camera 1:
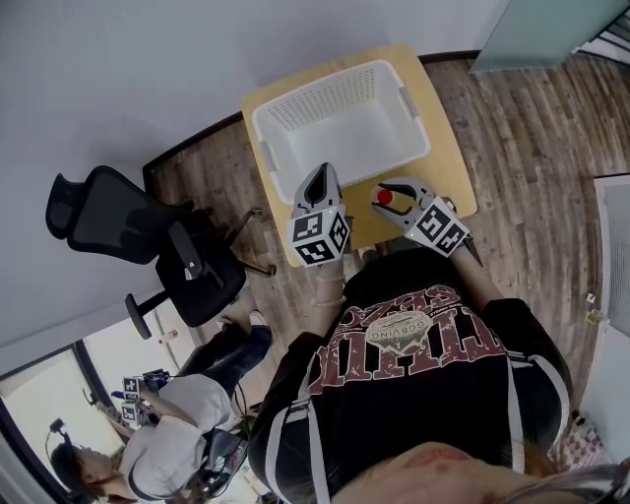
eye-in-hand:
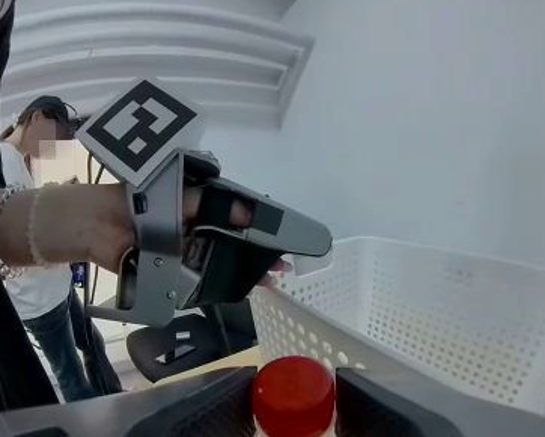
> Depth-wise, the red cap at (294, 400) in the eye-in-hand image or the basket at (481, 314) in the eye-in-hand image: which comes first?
The red cap.
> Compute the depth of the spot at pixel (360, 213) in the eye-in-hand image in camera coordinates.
Around 105.1 centimetres.
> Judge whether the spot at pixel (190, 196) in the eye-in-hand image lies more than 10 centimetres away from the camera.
Yes.
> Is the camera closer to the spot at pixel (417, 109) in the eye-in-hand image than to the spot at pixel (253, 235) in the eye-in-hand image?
No.
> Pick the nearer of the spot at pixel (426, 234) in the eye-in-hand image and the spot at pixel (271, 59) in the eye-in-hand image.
The spot at pixel (426, 234) in the eye-in-hand image.
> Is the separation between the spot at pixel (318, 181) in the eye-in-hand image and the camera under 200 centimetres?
Yes.
